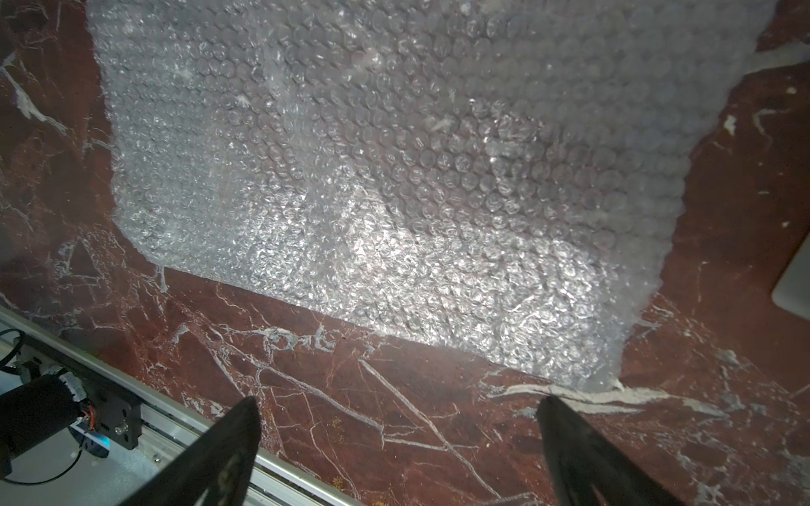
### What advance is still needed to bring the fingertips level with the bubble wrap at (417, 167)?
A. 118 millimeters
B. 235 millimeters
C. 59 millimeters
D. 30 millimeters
A.

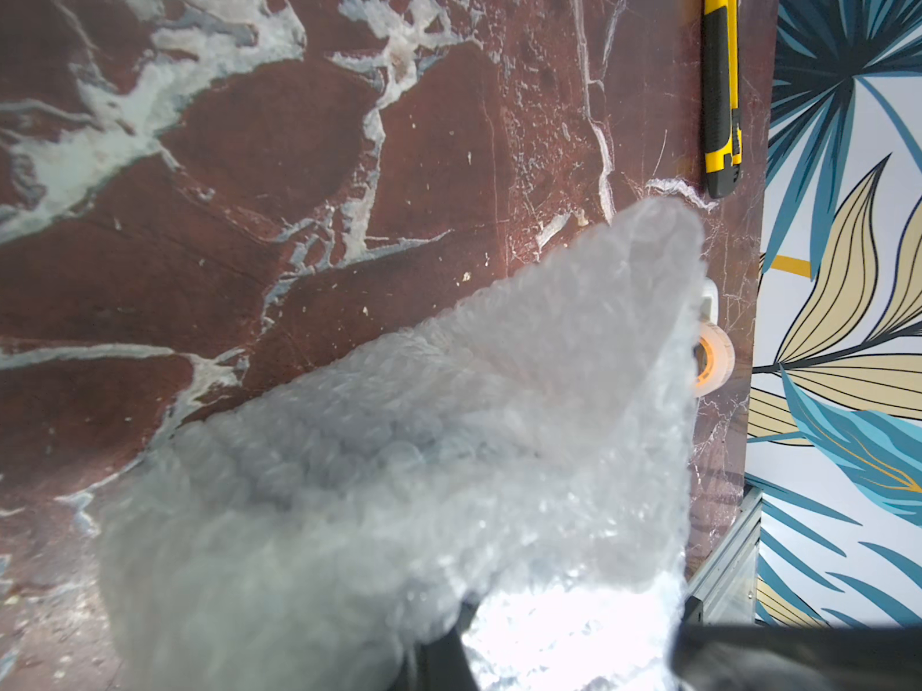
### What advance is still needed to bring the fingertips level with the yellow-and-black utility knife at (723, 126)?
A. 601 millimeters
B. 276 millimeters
B.

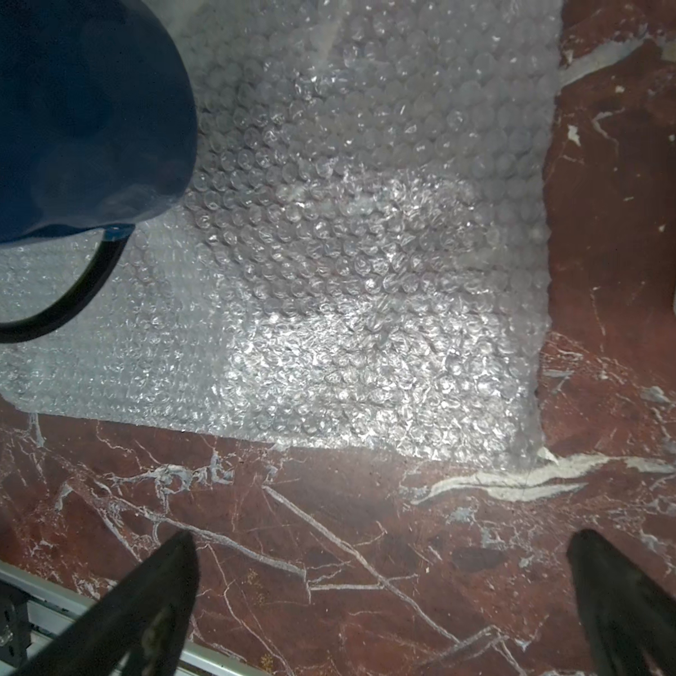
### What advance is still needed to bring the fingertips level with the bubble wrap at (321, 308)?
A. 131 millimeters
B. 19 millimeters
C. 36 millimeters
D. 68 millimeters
A.

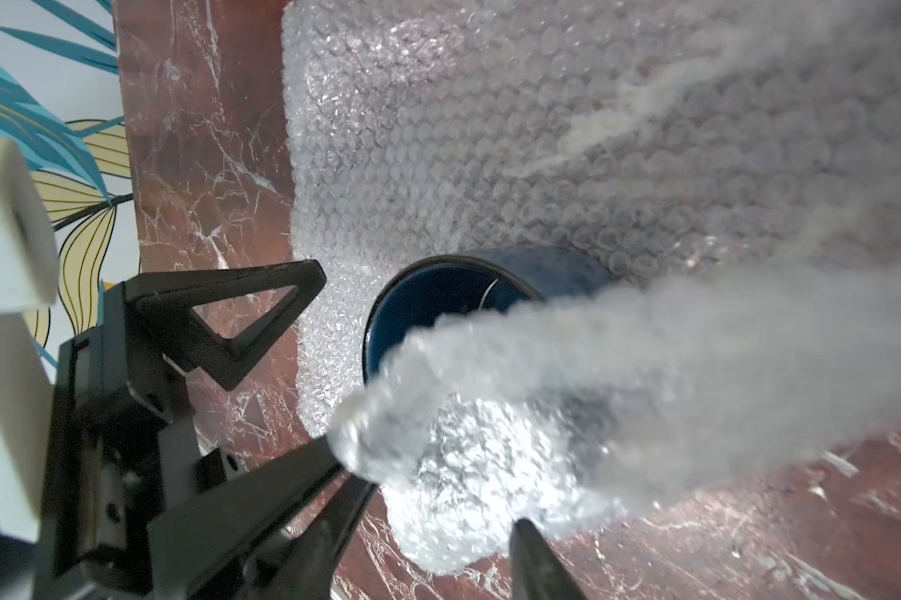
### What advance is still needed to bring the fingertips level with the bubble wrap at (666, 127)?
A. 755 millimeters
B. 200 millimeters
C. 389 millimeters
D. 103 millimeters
D.

